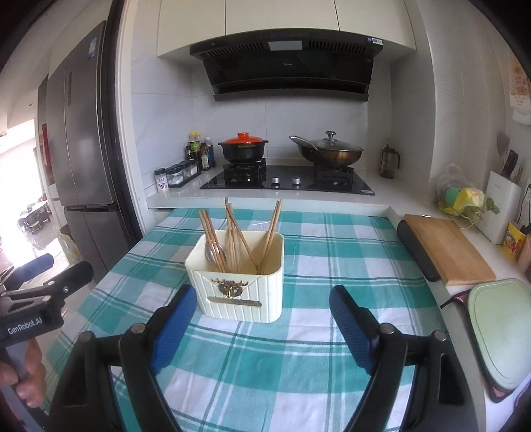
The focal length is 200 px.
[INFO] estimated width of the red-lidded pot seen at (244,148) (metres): 0.207
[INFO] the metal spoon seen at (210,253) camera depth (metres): 0.397
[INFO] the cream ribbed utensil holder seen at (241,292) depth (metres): 0.315
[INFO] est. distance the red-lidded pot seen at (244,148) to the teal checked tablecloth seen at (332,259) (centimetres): 65.5
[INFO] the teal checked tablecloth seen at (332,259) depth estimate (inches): 19.9
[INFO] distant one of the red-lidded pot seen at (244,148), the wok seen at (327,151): red-lidded pot
